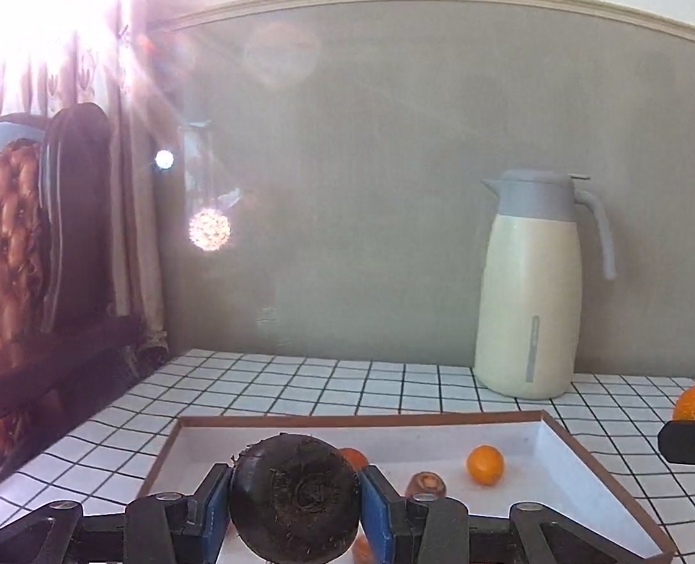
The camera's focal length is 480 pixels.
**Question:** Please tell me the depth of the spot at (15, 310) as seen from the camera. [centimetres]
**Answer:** 54.7

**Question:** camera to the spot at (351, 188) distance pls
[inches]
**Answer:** 27.3

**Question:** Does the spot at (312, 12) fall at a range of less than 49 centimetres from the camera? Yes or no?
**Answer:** No.

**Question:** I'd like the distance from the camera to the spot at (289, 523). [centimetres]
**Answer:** 11.2

